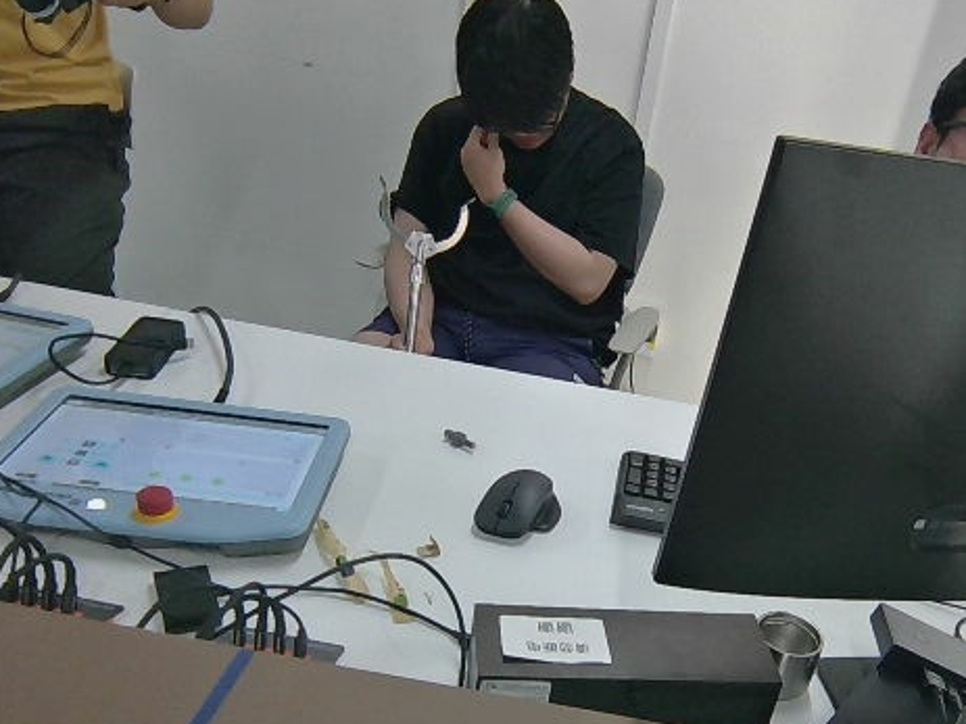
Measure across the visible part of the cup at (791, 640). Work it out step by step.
True size: about 6.5 cm
Endpoints: (784, 612), (805, 688)
Size in pixels = sqrt((805 - 784)^2 + (688 - 612)^2) = 79 px
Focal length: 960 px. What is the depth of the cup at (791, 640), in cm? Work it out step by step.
Distance from the camera = focal length * true size / size in pixels = 960 * 6.5 / 79 = 79.0 cm
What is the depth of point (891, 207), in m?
0.536
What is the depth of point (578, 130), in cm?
173.6
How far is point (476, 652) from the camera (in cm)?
68.9
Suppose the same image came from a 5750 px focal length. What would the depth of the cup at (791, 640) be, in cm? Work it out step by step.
Distance from the camera = focal length * true size / size in pixels = 5750 * 6.5 / 79 = 473.1 cm
